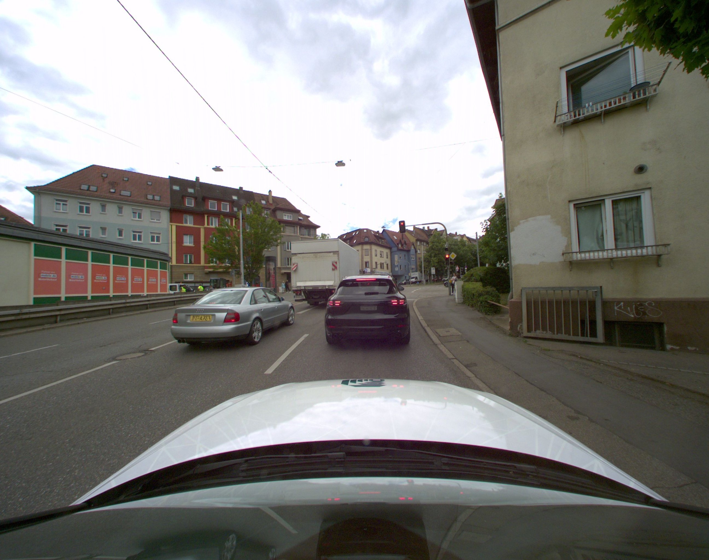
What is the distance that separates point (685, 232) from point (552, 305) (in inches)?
94.9

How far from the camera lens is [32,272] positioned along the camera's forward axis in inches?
429

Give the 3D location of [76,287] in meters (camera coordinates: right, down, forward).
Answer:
(-13.45, 0.44, 12.61)

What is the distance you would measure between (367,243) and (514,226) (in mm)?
63214

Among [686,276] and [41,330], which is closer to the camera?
[686,276]

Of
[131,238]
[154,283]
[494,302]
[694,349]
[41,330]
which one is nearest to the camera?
[694,349]

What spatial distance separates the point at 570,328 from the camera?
5542mm

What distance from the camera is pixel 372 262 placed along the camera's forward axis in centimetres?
6946

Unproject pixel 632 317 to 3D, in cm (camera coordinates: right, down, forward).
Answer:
(526, 73, 512)

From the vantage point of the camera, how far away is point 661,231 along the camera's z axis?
16.3 ft

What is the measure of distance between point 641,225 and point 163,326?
1334 centimetres

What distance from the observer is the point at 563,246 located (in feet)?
19.1

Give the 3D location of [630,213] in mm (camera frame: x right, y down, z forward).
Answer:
(5414, -1285, 5302)

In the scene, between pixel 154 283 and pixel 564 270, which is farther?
pixel 154 283

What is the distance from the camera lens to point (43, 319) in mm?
9674

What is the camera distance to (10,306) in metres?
8.78

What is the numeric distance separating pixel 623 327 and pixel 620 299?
58 centimetres

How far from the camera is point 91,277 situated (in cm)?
1332

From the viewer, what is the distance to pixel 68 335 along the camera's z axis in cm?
823

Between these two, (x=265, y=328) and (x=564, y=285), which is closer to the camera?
(x=564, y=285)

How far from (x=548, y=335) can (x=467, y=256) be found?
6700cm

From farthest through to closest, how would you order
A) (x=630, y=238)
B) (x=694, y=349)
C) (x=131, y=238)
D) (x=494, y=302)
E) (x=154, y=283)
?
(x=131, y=238)
(x=154, y=283)
(x=494, y=302)
(x=630, y=238)
(x=694, y=349)

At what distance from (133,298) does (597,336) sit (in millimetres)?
18394
